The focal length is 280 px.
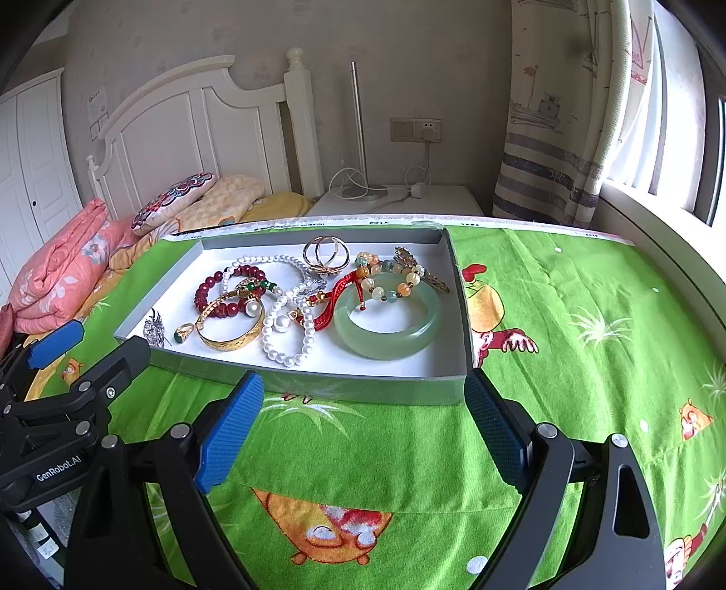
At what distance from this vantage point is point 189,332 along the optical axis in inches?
8.36

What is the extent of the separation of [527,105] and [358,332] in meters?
0.69

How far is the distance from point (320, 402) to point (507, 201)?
0.68 metres

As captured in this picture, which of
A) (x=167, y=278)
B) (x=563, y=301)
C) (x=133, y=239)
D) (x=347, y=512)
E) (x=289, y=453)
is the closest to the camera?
(x=347, y=512)

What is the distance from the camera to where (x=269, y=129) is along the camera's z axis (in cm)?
83.5

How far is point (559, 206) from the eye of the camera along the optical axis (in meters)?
0.53

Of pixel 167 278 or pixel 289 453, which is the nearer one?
pixel 289 453

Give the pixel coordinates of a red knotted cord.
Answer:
(336, 295)

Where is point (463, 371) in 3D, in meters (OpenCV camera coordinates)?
(0.059, 0.043, 0.159)

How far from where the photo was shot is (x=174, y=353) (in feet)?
0.53

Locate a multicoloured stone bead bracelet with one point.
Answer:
(395, 277)

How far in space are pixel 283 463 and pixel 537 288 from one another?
248mm

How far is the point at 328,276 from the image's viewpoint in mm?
262

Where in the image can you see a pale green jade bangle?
[388,322]

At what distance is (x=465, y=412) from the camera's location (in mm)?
147

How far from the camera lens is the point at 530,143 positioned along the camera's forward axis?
0.51 meters

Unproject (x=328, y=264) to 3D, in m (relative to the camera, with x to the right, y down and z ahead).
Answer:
(-0.036, -0.034, 0.270)

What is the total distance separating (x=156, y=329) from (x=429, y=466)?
24.1 cm

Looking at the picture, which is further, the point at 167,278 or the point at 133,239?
the point at 133,239

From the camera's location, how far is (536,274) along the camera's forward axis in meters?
0.24
